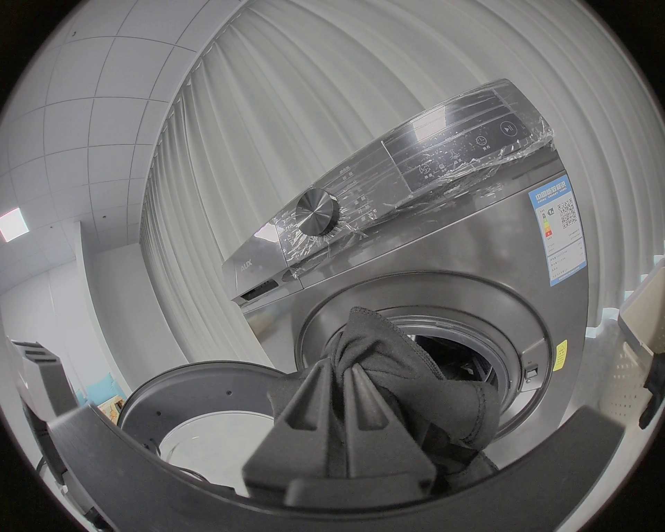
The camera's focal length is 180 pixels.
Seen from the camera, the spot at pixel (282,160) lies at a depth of 71.9 centimetres.
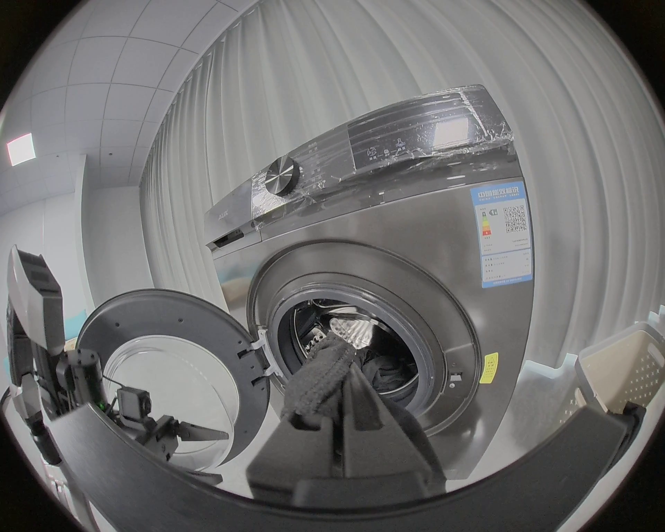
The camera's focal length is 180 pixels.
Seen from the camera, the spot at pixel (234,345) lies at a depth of 32.9 centimetres.
